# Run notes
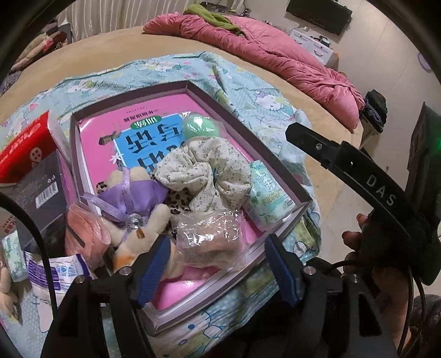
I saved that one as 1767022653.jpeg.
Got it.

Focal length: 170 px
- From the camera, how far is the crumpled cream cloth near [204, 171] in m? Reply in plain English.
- Estimated at 0.158 metres.
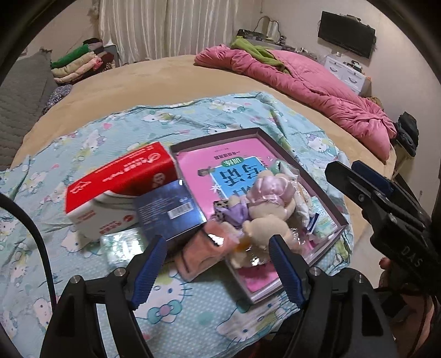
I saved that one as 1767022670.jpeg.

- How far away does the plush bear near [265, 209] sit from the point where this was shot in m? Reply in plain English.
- The plush bear near [265, 209] sits about 0.194 metres away.
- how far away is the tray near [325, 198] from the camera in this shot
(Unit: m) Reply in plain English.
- Its depth is about 0.279 metres.
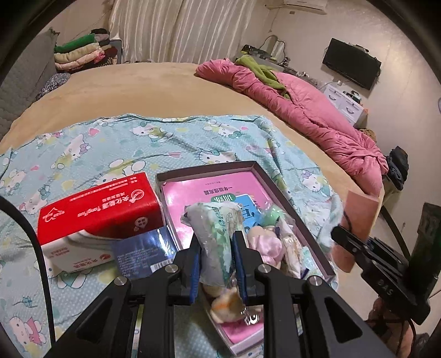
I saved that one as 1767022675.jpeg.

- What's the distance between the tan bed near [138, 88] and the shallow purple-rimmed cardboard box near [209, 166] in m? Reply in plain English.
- The distance is about 0.636 metres.
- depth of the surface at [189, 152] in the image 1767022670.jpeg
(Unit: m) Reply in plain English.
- I'd say 0.340 metres.
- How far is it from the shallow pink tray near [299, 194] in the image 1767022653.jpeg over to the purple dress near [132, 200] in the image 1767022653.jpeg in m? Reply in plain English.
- My estimate is 0.194 metres.
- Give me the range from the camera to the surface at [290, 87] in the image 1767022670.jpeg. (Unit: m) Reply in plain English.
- 0.643 metres, roughly.
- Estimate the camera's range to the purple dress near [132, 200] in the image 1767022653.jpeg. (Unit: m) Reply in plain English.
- 0.119 metres, roughly.
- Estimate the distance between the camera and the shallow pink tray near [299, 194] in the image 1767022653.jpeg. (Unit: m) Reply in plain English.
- It's roughly 0.206 metres from the lens.
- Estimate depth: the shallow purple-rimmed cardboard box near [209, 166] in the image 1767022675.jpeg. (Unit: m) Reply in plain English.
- 0.330 metres, roughly.
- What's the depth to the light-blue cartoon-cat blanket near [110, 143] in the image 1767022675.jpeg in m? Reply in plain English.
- Maybe 0.351 metres.
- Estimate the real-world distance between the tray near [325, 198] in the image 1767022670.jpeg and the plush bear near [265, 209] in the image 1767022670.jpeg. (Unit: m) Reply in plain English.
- Close to 0.173 metres.
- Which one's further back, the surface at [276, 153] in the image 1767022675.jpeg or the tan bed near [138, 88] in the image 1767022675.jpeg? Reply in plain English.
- Farther: the tan bed near [138, 88] in the image 1767022675.jpeg
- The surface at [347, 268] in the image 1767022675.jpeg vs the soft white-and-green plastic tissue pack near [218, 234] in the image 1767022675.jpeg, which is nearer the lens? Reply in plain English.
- It's the soft white-and-green plastic tissue pack near [218, 234] in the image 1767022675.jpeg.
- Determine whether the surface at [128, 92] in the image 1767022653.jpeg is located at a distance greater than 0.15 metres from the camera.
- yes
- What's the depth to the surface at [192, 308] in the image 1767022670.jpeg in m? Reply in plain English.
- The surface at [192, 308] in the image 1767022670.jpeg sits about 0.181 metres away.
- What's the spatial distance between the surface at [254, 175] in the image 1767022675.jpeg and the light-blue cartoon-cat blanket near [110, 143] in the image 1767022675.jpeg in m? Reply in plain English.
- 0.366 metres or so.
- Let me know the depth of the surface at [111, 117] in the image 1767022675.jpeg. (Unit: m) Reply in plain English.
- I'd estimate 0.411 metres.
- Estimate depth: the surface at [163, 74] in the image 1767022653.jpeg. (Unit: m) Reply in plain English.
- Approximately 0.329 metres.
